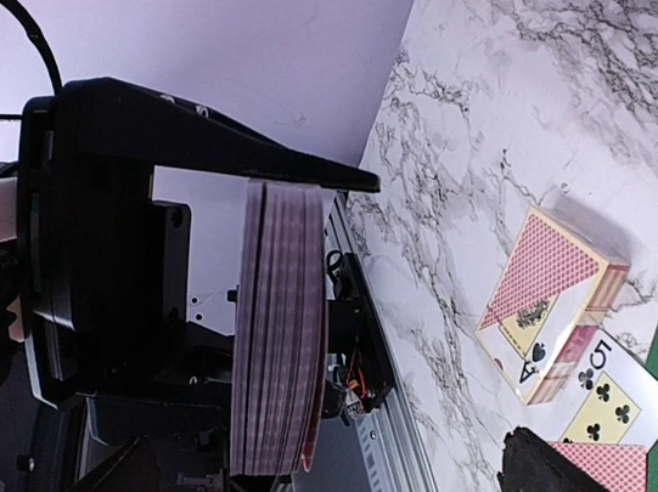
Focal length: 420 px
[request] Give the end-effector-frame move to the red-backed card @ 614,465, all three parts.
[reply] 13.6 cm to the right / 7.1 cm down / 2.7 cm forward
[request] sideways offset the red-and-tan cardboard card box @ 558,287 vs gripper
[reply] 11.4 cm to the right
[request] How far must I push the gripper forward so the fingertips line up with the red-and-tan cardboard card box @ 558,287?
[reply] around 9.8 cm
